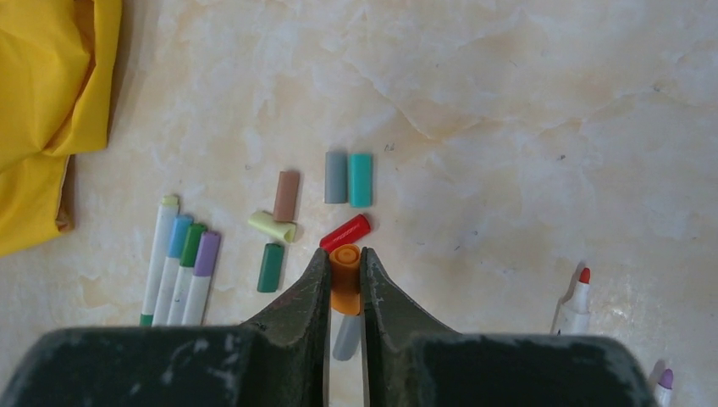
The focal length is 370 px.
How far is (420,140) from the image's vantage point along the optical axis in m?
0.201

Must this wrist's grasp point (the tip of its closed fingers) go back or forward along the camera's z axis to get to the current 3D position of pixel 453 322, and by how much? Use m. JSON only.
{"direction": "forward", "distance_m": 0.047}

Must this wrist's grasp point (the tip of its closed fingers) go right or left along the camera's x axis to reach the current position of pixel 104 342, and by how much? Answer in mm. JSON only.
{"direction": "left", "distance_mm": 20}

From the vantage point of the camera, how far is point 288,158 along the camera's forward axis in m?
0.234

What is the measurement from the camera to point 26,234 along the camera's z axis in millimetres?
321

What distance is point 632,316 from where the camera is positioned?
16.4cm

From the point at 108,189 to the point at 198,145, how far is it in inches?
4.21

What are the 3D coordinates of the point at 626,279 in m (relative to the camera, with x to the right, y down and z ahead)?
(0.122, 0.033, 0.165)

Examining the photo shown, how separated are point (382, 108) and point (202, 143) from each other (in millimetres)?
137

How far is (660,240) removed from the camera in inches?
6.29

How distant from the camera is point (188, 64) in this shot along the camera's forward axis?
0.266 meters

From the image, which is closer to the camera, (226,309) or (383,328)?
(383,328)

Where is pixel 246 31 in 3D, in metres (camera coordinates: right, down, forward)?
(-0.076, -0.117, 0.245)

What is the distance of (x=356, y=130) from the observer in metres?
0.215

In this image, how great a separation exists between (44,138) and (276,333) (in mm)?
328

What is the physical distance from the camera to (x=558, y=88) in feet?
0.571

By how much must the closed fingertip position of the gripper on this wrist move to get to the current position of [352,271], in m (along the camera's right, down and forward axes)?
(0.002, 0.003, -0.018)

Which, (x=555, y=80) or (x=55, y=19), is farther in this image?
(x=55, y=19)

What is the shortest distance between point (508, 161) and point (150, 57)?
0.273m

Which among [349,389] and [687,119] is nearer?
[687,119]

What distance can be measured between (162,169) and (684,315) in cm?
32.5

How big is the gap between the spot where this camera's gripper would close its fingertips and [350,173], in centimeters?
7.5

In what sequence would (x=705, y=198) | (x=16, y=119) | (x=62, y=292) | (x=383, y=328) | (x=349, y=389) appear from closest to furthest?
(x=383, y=328)
(x=705, y=198)
(x=349, y=389)
(x=16, y=119)
(x=62, y=292)

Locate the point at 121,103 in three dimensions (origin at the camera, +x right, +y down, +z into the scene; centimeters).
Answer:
(-19.4, -8.3, 29.6)

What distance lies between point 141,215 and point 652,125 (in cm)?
33.3

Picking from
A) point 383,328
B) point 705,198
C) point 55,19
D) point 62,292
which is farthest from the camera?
point 62,292

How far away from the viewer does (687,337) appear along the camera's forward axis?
15.7 cm
